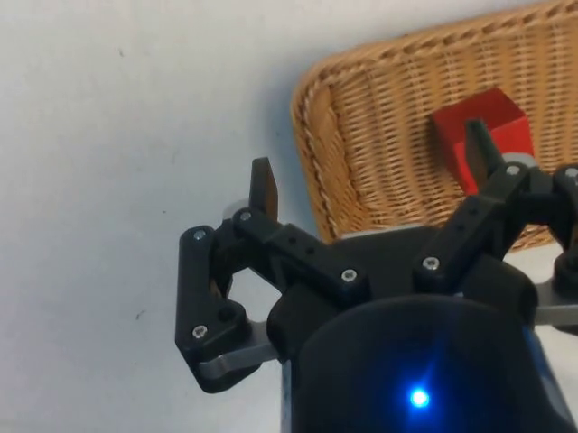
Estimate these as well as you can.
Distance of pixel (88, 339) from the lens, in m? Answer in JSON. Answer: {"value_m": 0.533}
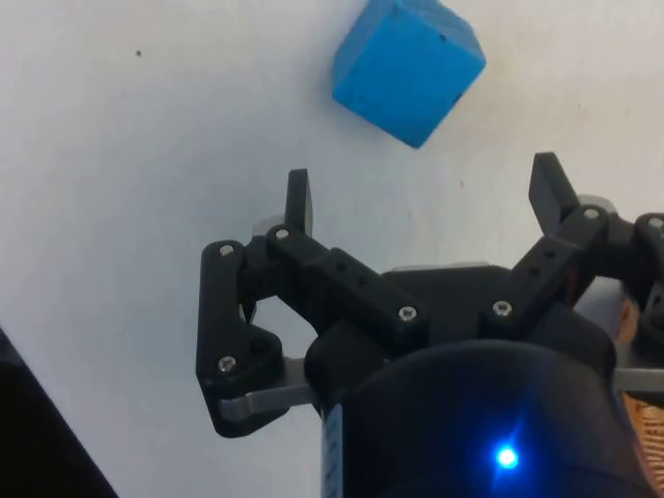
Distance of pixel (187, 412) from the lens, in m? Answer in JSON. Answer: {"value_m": 0.501}
